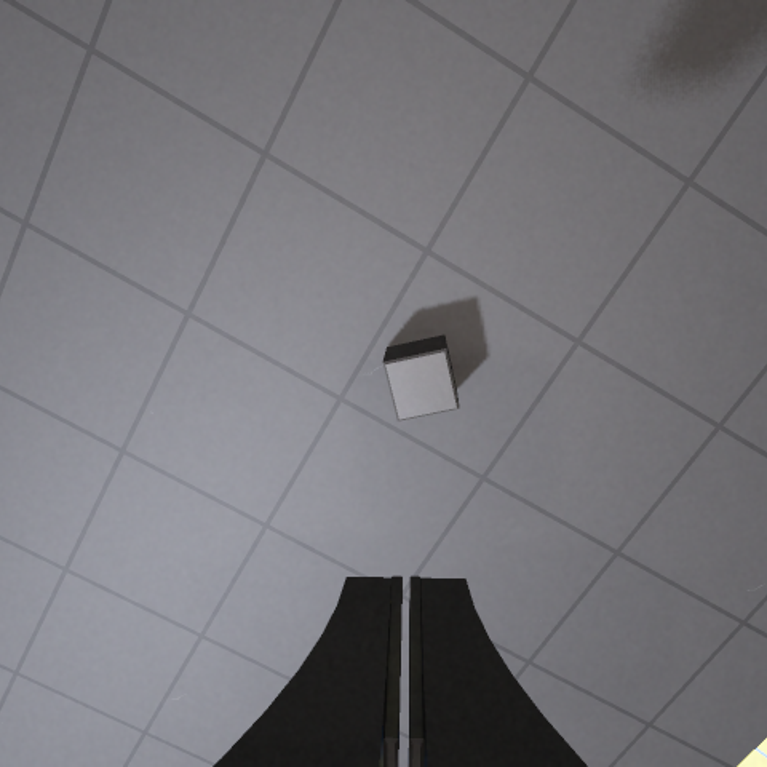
Is pixel (242, 307) to the gripper's left or to its right? Answer: left
What forward advance puts the fingertips level with the block in m? Round it. Answer: 0.10
In the gripper's own coordinates, how far up or down is pixel (127, 676) from its approach axis in m? Round it. Use signs: + is down. Answer: 0.13
